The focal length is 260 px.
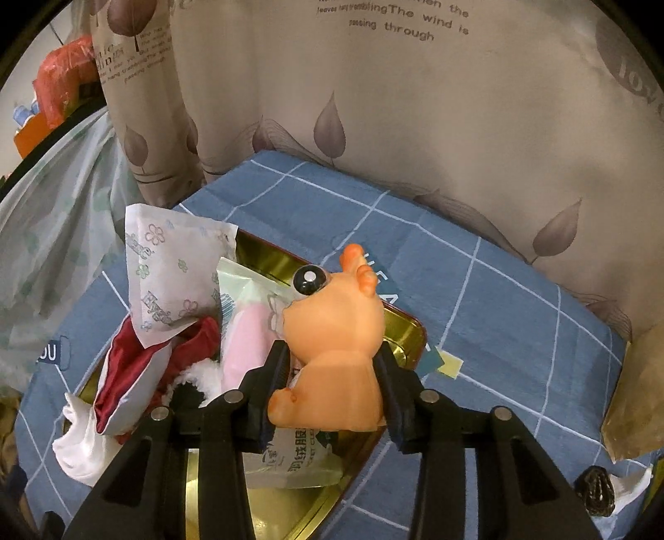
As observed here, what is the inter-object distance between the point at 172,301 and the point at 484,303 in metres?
0.250

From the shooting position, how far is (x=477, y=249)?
9.65 inches

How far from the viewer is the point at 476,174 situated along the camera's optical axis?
0.681 feet

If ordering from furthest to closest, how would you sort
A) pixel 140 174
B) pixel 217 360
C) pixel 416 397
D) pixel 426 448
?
pixel 140 174, pixel 217 360, pixel 416 397, pixel 426 448

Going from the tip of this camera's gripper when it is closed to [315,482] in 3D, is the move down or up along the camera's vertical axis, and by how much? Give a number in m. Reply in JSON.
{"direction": "down", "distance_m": 0.072}

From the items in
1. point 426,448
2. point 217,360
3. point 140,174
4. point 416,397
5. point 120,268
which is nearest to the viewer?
point 426,448

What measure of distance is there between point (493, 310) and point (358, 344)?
0.183 m

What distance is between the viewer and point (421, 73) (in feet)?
0.517

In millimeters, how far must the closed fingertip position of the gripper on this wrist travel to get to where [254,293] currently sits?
52

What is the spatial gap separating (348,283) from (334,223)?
17.5 cm

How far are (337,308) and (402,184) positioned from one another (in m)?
0.230

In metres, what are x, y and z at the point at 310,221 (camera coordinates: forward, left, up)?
(0.264, 0.021, 0.063)

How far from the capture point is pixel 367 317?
9.2 centimetres

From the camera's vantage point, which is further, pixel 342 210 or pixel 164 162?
pixel 164 162

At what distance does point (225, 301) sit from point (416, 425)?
0.116 meters

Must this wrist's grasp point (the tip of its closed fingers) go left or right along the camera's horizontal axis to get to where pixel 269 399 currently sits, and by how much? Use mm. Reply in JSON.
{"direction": "left", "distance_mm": 21}

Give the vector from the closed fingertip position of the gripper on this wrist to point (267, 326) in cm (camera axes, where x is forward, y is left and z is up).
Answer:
(0.0, 3.4, 1.3)

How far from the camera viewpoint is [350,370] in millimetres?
85

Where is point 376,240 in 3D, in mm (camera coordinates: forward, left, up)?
(249, -45, 41)

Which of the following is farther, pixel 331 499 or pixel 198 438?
pixel 331 499

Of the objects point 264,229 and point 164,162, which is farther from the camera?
point 164,162

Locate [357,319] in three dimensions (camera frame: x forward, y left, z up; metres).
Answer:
(0.090, -0.010, -0.014)

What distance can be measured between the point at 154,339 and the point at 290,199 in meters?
0.215

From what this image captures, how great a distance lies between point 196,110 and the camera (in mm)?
279

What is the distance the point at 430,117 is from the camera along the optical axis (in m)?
0.190

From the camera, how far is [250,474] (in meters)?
0.087

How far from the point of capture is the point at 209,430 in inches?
2.26
